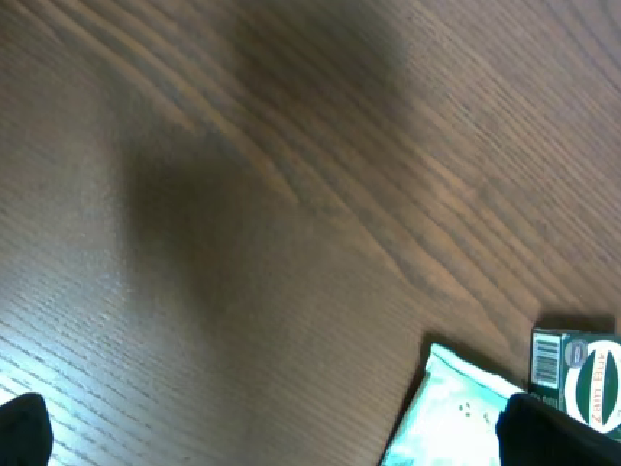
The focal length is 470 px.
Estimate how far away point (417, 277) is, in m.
0.267
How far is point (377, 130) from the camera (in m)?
0.260
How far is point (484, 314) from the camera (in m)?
0.280
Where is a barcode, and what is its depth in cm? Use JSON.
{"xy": [545, 365], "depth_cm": 27.9}
